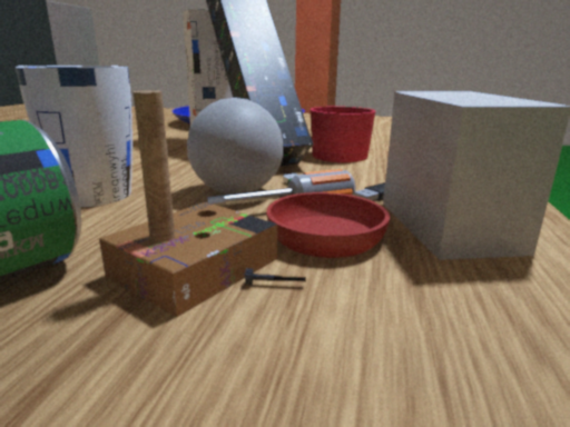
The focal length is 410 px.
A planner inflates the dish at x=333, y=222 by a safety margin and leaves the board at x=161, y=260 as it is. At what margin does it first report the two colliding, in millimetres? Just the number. 6
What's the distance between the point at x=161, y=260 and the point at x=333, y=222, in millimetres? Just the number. 114
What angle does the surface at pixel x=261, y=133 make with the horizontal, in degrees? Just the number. 65
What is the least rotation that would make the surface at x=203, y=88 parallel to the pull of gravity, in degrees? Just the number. 0
